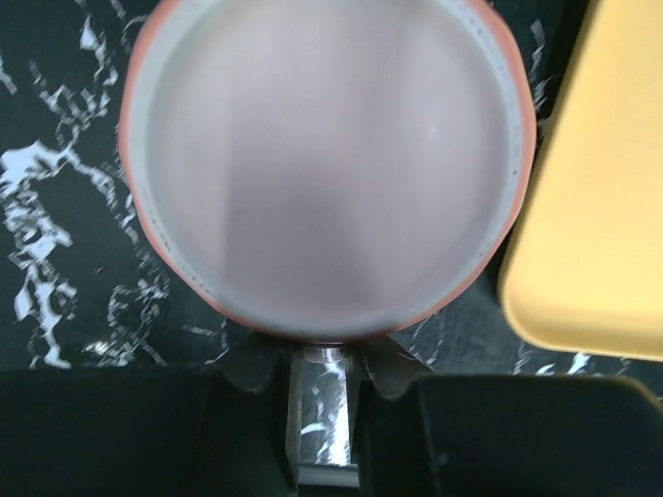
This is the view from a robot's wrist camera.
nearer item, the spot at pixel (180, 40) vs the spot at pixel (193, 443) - the spot at pixel (193, 443)
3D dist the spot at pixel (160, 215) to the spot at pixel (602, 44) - 16.0 centimeters
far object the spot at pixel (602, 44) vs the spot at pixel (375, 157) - the spot at pixel (602, 44)
